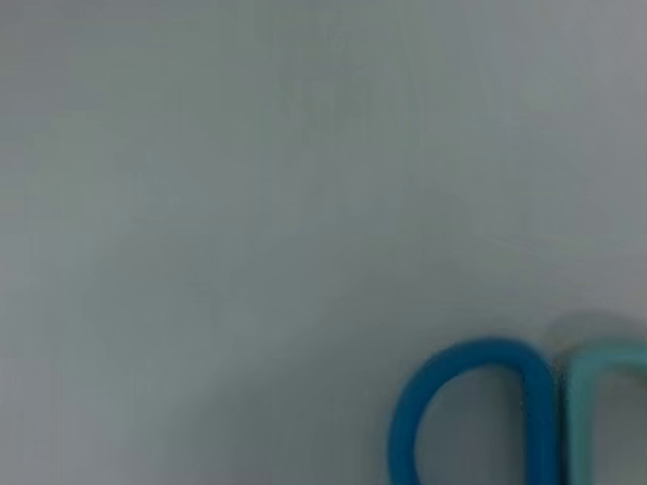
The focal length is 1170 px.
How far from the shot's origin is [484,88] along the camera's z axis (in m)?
0.193

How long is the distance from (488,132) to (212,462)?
69 millimetres

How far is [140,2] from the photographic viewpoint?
19.1 centimetres

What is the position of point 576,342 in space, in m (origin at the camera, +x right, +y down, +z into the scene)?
(0.040, 0.016, 0.191)

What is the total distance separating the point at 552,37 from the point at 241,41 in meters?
0.051

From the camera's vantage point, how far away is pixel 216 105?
19.1cm

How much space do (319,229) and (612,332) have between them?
5.0 centimetres

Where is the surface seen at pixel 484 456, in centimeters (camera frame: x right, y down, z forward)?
(2.5, 3.4, 18.9)

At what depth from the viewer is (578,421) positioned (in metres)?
0.185

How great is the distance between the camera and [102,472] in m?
0.185

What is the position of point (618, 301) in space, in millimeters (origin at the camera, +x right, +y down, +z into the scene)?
(47, 9, 192)

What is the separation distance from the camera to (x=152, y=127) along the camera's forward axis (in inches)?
7.47

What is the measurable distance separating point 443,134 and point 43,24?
0.068 m

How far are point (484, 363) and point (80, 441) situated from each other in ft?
0.213

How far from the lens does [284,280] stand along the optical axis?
0.189 meters

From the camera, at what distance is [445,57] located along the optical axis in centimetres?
19.3

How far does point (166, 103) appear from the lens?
0.190m

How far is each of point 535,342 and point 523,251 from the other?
0.015 m
